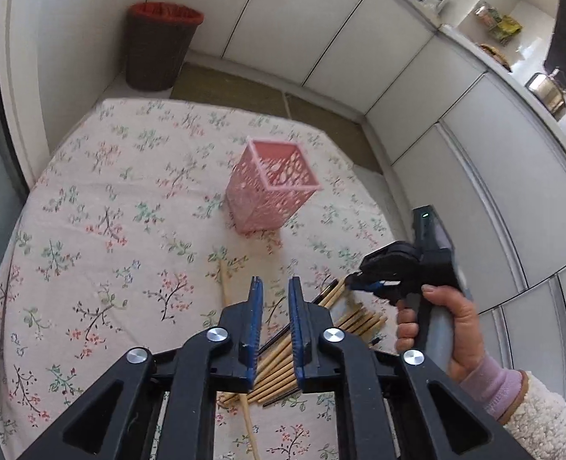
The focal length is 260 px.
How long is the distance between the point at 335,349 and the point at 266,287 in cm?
24.2

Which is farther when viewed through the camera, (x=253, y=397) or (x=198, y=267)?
(x=198, y=267)

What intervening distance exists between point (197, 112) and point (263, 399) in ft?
1.412

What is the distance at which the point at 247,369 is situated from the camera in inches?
2.65

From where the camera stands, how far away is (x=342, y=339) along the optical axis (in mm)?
75

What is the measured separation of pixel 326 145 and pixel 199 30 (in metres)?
0.799

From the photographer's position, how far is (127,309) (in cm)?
21.8

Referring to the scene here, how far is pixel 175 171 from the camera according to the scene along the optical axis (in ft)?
1.070

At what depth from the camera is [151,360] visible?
0.204ft

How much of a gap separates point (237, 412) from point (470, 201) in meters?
0.900

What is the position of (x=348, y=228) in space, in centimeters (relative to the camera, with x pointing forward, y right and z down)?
(43.6, 11.3, -0.3)

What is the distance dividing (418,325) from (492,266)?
0.669 meters

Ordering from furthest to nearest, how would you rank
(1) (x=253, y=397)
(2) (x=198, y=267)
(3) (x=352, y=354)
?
(2) (x=198, y=267), (1) (x=253, y=397), (3) (x=352, y=354)

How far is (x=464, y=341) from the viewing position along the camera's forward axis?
0.174 m

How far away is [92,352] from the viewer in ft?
0.580

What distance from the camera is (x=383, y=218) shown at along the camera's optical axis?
510mm

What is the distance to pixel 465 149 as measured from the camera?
0.740 m

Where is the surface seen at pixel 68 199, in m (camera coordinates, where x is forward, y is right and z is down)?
(0.233, -0.259, -0.035)

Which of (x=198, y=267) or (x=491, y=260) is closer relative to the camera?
(x=198, y=267)

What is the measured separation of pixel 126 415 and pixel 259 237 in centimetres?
30.3

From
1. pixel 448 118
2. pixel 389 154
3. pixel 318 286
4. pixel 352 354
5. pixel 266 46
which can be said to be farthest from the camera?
pixel 389 154

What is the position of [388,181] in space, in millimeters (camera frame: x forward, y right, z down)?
(1131, 496, -225)

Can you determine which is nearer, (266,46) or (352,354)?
(352,354)
